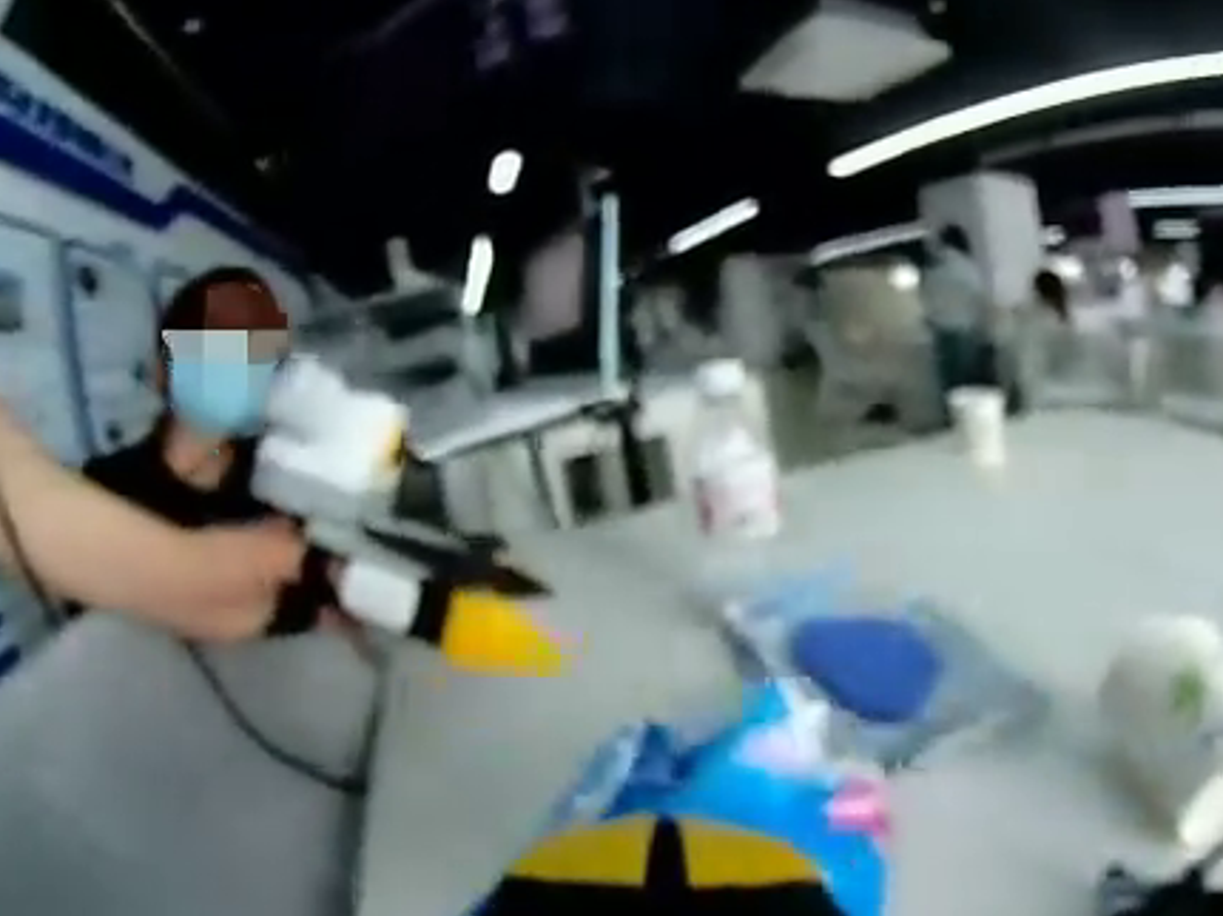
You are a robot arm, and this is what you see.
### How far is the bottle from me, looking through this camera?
~16 inches.

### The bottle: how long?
~5 inches.

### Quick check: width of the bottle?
~2 inches.

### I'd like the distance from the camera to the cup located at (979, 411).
~27 inches.

